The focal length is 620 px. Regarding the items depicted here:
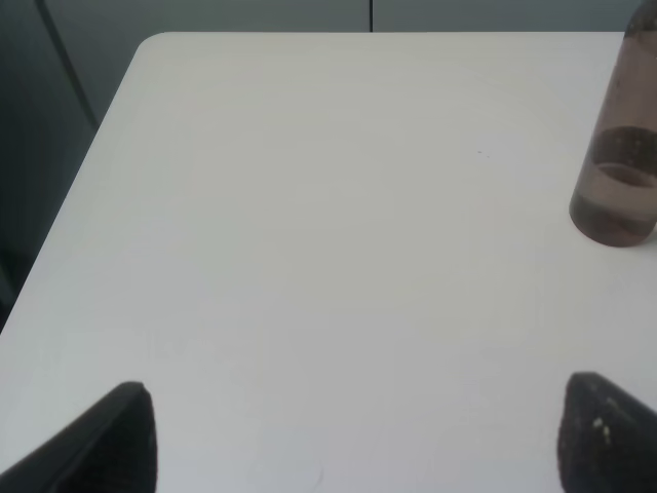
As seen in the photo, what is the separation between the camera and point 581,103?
1.794 ft

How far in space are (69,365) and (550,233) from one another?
34.1 centimetres

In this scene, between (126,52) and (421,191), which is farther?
(126,52)

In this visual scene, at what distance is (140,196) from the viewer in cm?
49.7

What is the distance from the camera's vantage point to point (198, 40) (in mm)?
633

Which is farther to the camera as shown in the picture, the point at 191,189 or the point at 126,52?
the point at 126,52

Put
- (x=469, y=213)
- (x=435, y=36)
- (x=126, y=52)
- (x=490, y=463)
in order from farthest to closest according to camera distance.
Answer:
(x=126, y=52)
(x=435, y=36)
(x=469, y=213)
(x=490, y=463)

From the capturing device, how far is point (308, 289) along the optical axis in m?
0.432

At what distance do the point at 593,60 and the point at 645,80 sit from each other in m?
0.244

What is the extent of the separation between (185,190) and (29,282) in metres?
0.131

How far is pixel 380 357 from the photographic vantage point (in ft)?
1.297

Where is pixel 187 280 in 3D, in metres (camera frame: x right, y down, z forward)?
(-0.099, 0.027, 0.441)

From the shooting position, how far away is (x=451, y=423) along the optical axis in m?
0.366

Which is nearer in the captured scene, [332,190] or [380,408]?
[380,408]

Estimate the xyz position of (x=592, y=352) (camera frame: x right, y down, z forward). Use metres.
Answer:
(0.165, 0.068, 0.392)

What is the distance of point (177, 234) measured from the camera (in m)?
0.470

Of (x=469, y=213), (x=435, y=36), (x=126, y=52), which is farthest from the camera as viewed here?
(x=126, y=52)

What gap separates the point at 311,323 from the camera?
16.31 inches

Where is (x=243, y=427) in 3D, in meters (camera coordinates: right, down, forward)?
(-0.049, 0.109, 0.370)

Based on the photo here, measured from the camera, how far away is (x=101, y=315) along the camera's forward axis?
1.395 feet

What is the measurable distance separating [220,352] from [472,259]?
0.186 m

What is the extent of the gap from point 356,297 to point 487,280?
0.090 meters

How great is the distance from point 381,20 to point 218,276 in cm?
47.2
